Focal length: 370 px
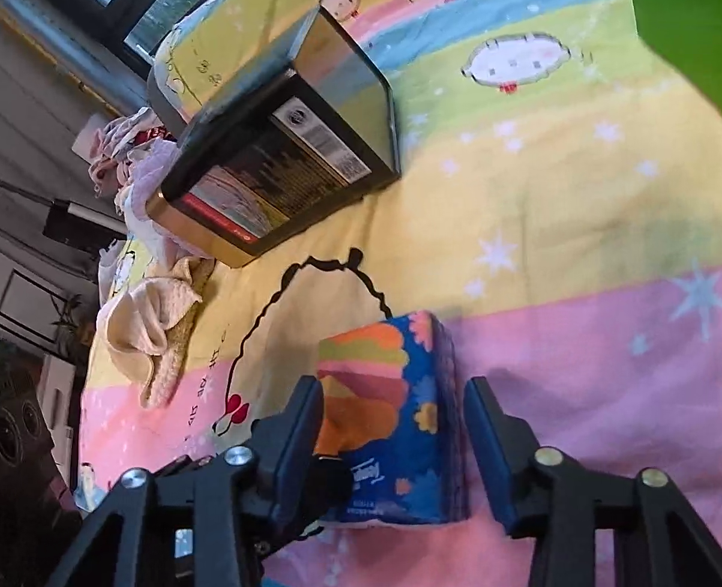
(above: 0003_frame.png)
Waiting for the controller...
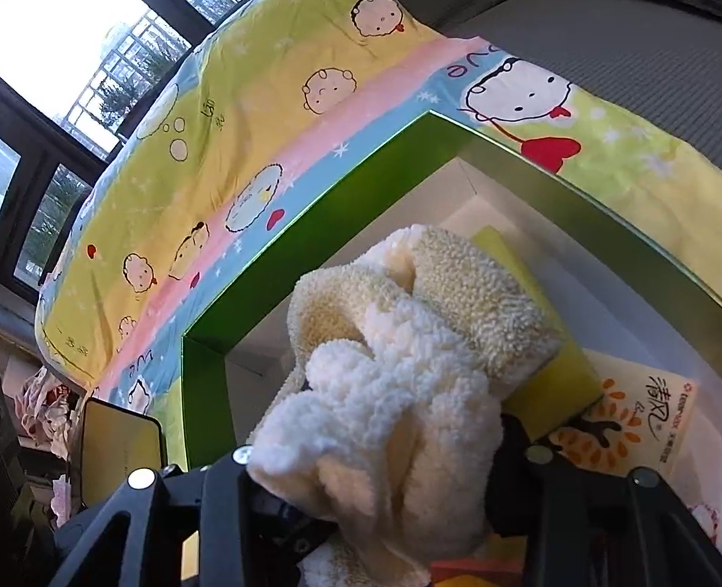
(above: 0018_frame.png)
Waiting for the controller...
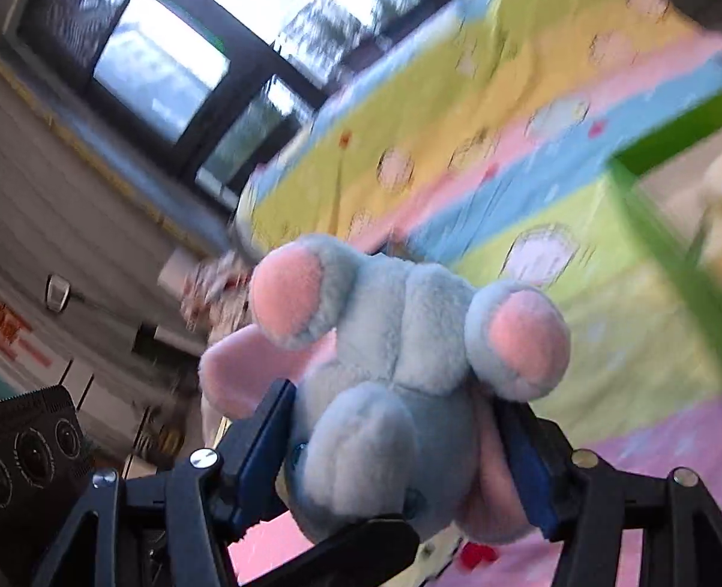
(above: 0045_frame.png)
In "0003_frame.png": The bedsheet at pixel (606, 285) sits 11.1 cm from the camera.
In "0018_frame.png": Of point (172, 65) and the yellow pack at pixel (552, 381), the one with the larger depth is point (172, 65).
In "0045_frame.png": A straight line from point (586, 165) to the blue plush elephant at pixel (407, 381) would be 35.9 cm long.
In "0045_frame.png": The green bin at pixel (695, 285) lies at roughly 14.4 cm from the camera.
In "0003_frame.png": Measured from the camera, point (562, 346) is 11.3 cm away.
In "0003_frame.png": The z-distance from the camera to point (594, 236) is 12.1 cm.
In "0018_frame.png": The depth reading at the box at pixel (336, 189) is 19.0 cm.
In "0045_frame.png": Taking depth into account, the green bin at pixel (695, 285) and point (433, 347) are 17.9 cm apart.
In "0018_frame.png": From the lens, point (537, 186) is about 12.7 cm away.
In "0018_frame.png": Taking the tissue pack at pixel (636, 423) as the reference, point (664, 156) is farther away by 6.0 cm.
